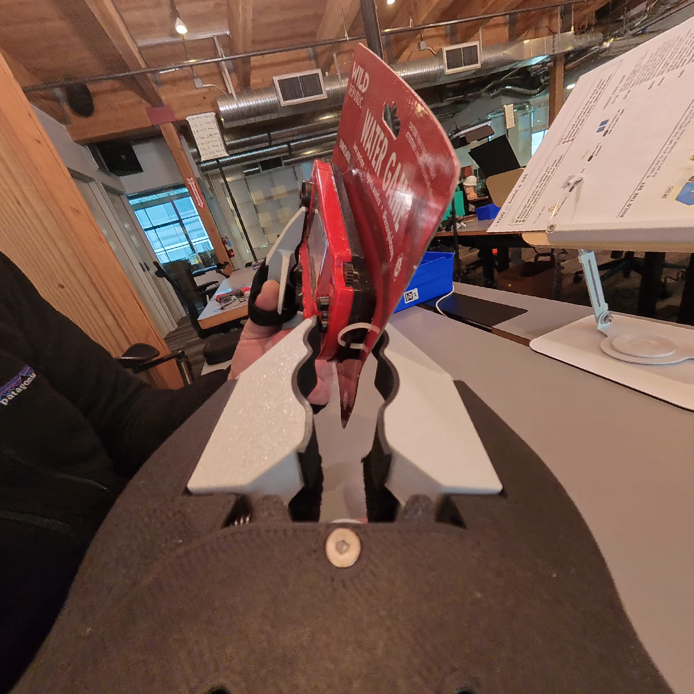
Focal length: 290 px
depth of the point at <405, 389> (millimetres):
89
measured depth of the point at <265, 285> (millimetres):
241
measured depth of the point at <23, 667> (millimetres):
216
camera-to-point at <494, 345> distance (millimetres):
507
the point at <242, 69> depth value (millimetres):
3839
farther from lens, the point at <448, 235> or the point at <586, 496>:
point at <448, 235>
